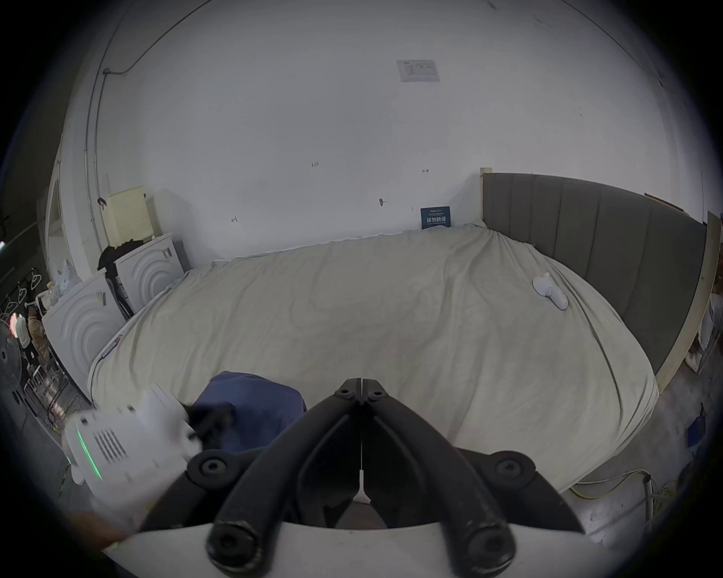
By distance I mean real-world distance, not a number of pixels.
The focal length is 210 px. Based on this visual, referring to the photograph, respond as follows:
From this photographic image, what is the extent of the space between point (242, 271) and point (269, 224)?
42.9 centimetres

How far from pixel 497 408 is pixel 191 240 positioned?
6.498 feet

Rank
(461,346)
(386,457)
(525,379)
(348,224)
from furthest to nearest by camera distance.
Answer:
(348,224) → (461,346) → (525,379) → (386,457)

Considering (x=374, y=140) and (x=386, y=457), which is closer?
(x=386, y=457)

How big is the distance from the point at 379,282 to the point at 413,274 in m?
0.107

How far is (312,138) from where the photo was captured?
3.252 ft

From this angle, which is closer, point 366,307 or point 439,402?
point 439,402

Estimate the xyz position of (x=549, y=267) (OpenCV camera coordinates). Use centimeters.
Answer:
(55.6, -6.5, 47.3)

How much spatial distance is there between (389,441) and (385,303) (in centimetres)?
46.0

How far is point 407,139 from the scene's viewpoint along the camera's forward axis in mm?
972

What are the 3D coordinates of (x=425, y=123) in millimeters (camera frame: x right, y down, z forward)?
(351, -909, 916)

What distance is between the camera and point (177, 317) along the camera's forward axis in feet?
2.060

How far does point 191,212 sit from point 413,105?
1665 mm

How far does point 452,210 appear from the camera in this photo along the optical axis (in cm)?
113.9

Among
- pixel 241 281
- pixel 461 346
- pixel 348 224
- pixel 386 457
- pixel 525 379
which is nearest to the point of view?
pixel 386 457

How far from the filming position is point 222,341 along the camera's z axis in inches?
18.75

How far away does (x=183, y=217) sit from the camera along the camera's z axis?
123.8 centimetres

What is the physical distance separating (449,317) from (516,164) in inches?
49.12

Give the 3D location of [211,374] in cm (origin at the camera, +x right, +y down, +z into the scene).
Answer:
(-33.3, 19.0, 37.8)

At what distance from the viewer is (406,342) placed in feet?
1.316

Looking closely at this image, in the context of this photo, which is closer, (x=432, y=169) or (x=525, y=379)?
(x=525, y=379)

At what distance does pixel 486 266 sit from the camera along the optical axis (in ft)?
1.936

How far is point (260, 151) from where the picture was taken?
3.362 ft
